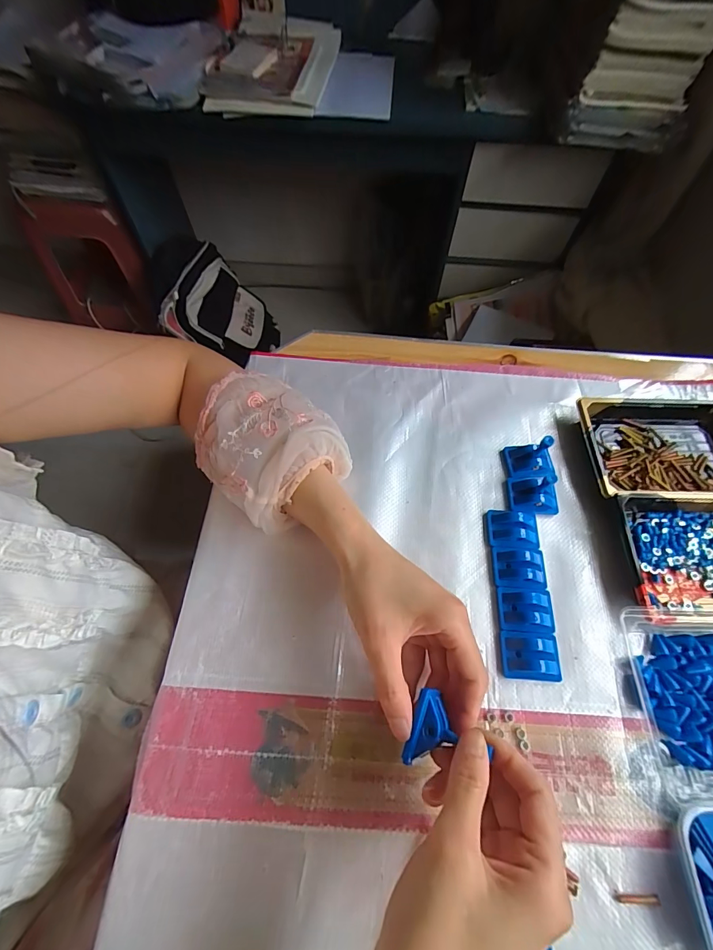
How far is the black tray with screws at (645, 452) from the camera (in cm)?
39.0
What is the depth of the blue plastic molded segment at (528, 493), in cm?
36.2
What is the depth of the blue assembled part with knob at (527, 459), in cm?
37.1
